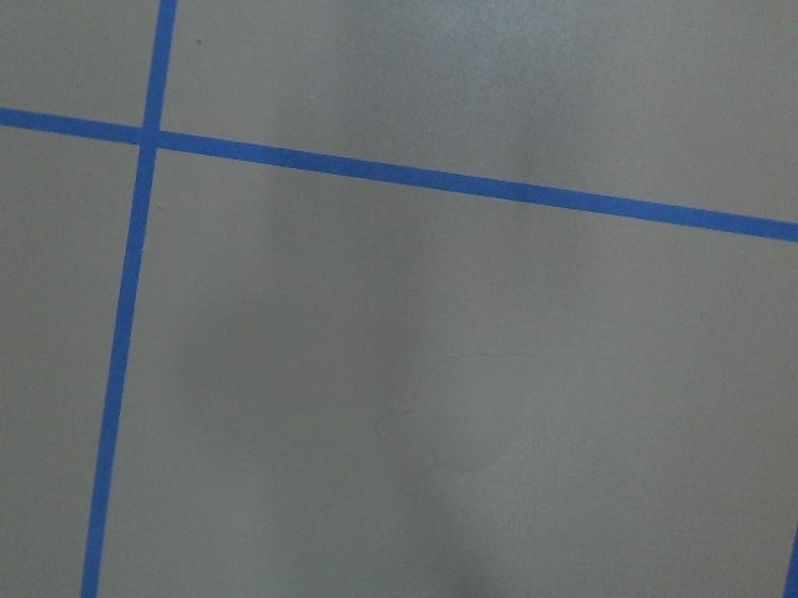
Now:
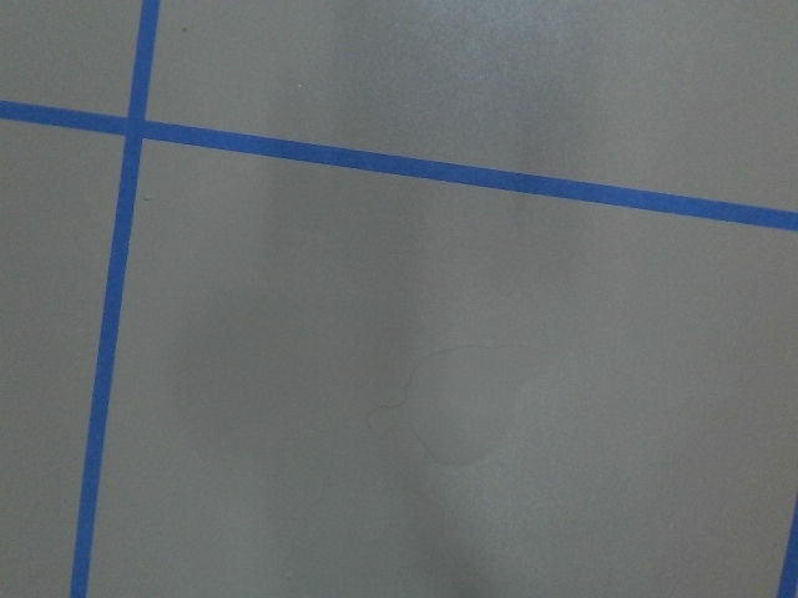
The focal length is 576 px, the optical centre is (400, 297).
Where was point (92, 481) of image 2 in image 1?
[104, 485]
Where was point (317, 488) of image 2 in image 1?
[325, 494]
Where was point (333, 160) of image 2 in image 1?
[344, 170]
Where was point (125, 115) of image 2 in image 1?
[140, 125]
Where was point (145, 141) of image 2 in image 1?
[159, 151]
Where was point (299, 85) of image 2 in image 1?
[311, 96]
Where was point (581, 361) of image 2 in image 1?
[587, 370]
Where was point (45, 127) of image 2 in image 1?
[61, 137]
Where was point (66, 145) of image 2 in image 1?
[82, 154]
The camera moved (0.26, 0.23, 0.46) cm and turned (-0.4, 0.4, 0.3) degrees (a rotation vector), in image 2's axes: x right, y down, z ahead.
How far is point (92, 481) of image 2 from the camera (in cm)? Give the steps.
In image 1: (104, 485)
Lens distortion: small
Corrected for the turn = (104, 485) rotated by (0.4, -0.4, -0.3) degrees = (101, 483)
Parallax in x = 101 - 92 = 9 px, too small to triangulate
Depth: about 33.3 cm
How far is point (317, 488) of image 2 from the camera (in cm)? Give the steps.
In image 1: (325, 494)
Lens distortion: small
Corrected for the turn = (325, 494) rotated by (0.4, -0.4, -0.3) degrees = (322, 490)
Parallax in x = 322 - 317 = 5 px, too small to triangulate
Depth: about 32.9 cm
